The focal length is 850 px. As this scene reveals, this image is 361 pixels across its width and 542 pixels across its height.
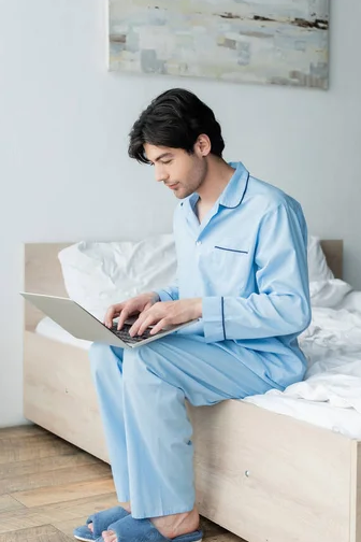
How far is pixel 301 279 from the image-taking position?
1.85 meters

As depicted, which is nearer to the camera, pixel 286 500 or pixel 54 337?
pixel 286 500

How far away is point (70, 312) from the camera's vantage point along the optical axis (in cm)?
185

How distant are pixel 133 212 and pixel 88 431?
0.96 meters

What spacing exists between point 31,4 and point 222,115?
0.87 meters

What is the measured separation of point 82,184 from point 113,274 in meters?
0.43

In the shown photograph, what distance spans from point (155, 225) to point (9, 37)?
87 cm

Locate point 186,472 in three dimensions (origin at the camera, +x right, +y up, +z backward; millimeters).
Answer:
(13, -445, -1879)

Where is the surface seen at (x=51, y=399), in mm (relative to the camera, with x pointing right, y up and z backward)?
(-436, -432, -2862)

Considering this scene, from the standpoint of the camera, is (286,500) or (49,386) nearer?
(286,500)

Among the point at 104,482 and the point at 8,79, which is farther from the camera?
the point at 8,79

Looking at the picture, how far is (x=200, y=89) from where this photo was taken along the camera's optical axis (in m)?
3.34

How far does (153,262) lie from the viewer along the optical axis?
302 centimetres

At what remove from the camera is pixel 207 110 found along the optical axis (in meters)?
1.99

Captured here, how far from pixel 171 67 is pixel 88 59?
0.33 meters

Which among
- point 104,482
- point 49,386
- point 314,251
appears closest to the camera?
point 104,482

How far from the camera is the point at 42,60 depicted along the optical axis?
303cm

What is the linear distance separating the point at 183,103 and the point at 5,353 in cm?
144

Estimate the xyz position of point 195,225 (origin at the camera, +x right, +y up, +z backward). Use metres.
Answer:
(0.04, 0.11, -2.07)

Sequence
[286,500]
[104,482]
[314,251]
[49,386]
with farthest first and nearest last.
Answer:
[314,251]
[49,386]
[104,482]
[286,500]

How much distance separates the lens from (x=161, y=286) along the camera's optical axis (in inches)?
116

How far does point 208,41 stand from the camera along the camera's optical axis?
3.31 metres

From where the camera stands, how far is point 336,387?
1.75 metres
